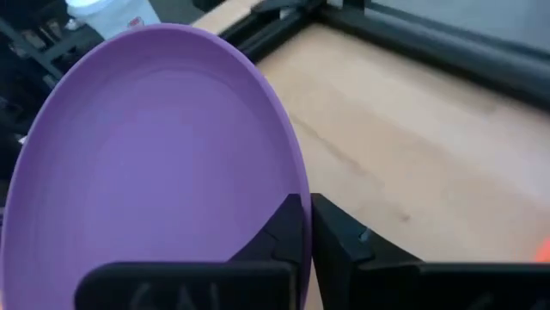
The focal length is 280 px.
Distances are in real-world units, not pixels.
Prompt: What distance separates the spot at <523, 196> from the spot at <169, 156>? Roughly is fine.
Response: ~20 centimetres

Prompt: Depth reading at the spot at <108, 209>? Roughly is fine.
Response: 16 centimetres.

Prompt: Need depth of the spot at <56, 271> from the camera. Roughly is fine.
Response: Roughly 16 centimetres.

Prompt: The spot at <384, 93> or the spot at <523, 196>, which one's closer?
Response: The nearer one is the spot at <523, 196>.

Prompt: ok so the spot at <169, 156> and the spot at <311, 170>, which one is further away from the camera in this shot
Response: The spot at <311, 170> is deeper.

